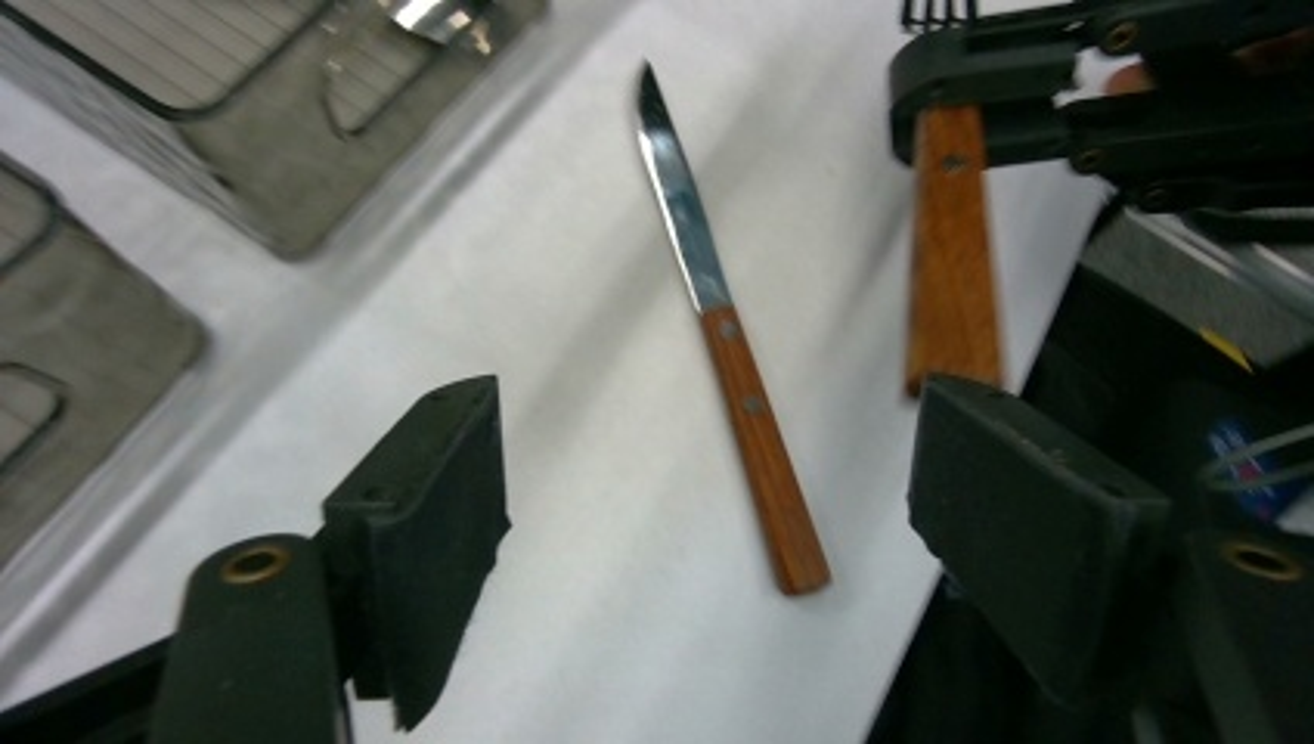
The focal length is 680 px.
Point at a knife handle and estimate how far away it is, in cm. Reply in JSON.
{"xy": [801, 565], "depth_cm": 20.9}
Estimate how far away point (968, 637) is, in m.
0.233
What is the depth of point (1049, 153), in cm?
18.4
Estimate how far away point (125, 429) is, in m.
0.195
